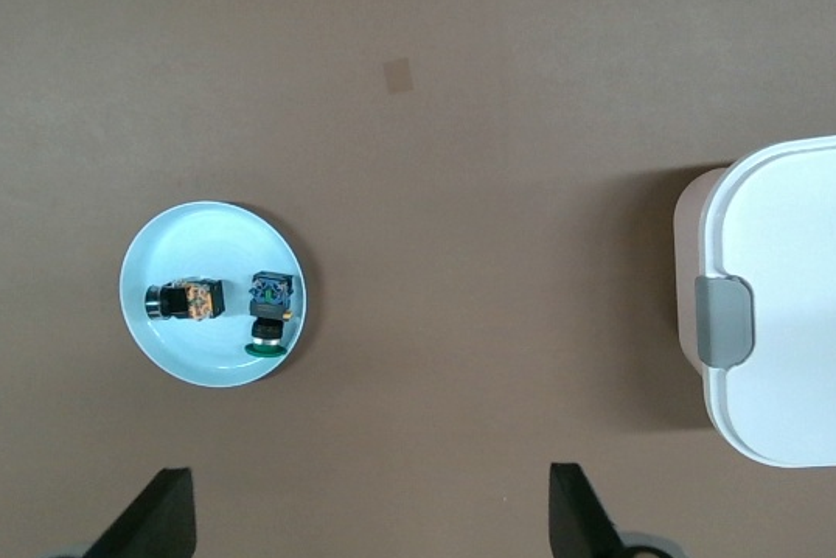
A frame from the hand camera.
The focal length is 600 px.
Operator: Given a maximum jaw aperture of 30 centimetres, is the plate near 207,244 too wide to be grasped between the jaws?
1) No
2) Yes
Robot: 1) No
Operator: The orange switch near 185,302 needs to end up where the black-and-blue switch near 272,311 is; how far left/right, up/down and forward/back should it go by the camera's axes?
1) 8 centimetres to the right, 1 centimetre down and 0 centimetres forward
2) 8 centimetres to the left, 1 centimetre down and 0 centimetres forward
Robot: 1) 8 centimetres to the right, 1 centimetre down and 0 centimetres forward
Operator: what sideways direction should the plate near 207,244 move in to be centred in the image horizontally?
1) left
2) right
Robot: 2) right
